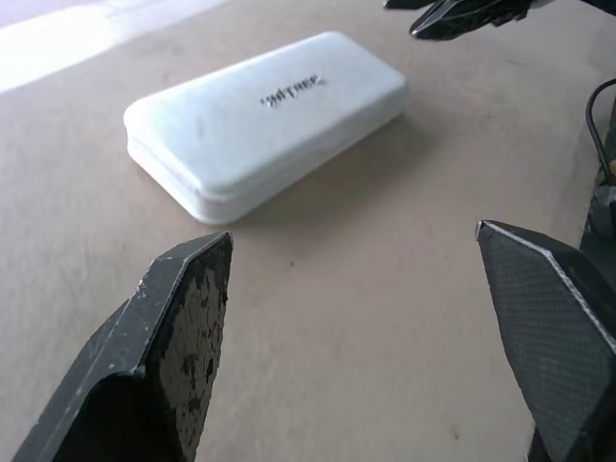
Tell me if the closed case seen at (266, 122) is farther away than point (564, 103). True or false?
false
